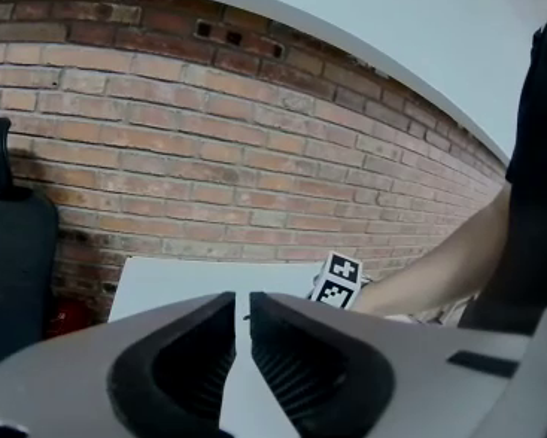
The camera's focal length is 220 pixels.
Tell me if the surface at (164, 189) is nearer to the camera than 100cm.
Yes.
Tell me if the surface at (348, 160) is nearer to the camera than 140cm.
Yes.
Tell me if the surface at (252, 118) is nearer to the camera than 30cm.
No.
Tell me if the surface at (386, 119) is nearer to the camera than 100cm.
Yes.
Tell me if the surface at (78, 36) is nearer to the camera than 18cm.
No.
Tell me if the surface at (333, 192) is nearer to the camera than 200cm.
Yes.
